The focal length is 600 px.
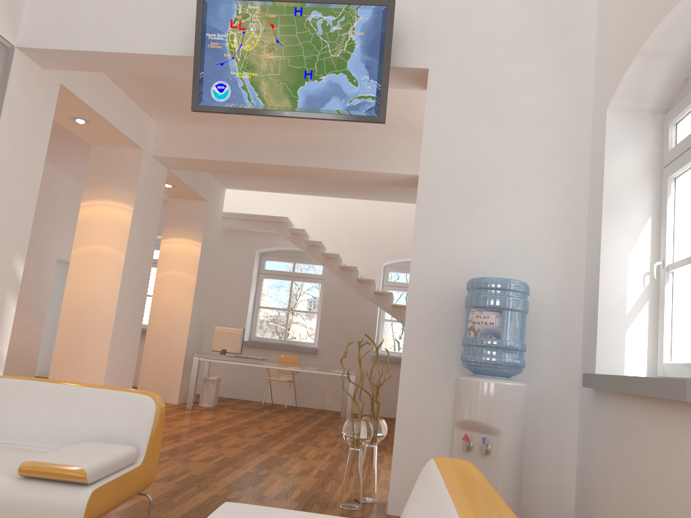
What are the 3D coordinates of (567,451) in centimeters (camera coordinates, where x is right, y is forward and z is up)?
(137, 369, -119)

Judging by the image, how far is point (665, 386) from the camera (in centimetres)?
235

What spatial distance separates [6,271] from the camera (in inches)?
186

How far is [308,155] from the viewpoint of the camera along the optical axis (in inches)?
267

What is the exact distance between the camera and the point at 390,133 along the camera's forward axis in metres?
6.58

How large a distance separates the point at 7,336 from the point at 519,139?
166 inches

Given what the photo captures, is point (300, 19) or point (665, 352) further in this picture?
point (300, 19)

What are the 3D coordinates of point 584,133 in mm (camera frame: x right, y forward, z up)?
(1599, 4010, 839)

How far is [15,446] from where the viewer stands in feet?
9.14

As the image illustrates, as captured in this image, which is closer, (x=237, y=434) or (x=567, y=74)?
(x=567, y=74)

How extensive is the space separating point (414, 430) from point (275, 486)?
3.61 feet

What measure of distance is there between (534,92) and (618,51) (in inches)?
24.6

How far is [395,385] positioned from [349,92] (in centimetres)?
688

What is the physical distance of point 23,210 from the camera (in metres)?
4.84

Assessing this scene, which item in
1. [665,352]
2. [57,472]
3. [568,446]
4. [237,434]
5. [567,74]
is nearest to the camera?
[57,472]

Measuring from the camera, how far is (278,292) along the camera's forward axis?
12736mm

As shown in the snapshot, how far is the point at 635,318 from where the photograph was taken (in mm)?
3486

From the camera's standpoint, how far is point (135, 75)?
5801 mm

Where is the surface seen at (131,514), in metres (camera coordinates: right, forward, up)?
(-1.13, 3.16, -1.35)

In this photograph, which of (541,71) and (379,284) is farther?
(379,284)

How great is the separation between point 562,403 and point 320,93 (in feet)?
8.50

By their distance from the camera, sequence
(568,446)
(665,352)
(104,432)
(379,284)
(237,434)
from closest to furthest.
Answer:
(104,432) → (665,352) → (568,446) → (237,434) → (379,284)

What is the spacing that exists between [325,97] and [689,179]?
2.36m
